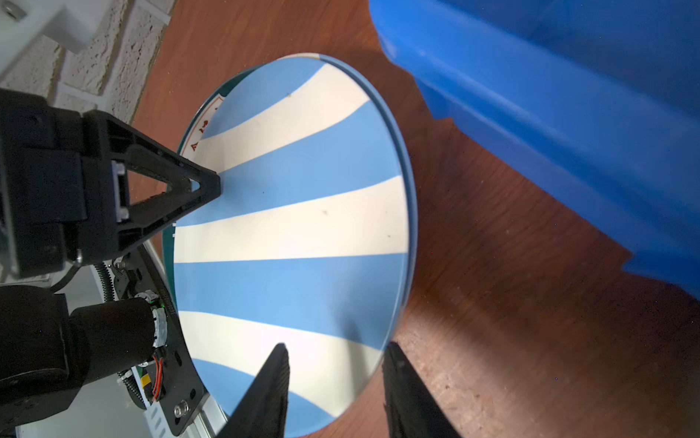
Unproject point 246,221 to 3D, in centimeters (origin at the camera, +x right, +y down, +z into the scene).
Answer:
(-6.9, 0.2, 16.1)

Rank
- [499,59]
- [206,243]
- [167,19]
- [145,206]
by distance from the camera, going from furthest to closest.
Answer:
[167,19] → [206,243] → [145,206] → [499,59]

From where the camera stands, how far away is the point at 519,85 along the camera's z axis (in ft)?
0.162

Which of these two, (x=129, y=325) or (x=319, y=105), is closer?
(x=319, y=105)

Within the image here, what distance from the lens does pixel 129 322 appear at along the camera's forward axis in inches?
8.78

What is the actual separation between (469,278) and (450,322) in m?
0.025

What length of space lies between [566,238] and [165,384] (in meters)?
0.342

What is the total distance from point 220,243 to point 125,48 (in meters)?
0.382

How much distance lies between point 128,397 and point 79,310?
0.152m

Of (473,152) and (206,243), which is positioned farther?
(206,243)

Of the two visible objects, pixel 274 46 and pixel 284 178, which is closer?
pixel 284 178

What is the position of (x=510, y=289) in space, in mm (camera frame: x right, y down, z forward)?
(80, 33, 131)

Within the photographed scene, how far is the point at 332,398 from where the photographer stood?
10.9cm

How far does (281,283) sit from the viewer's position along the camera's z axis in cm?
13.8

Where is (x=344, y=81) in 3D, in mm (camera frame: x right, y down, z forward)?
(-3, -64, 122)

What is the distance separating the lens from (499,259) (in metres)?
0.133

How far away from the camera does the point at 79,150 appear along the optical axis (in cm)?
10.2

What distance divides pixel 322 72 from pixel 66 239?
0.135 meters

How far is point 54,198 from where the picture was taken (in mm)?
89

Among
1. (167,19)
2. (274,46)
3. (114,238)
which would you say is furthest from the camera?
(167,19)

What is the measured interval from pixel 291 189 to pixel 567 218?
137mm

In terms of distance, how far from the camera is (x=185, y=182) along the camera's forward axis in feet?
0.506

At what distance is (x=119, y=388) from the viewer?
0.296 meters
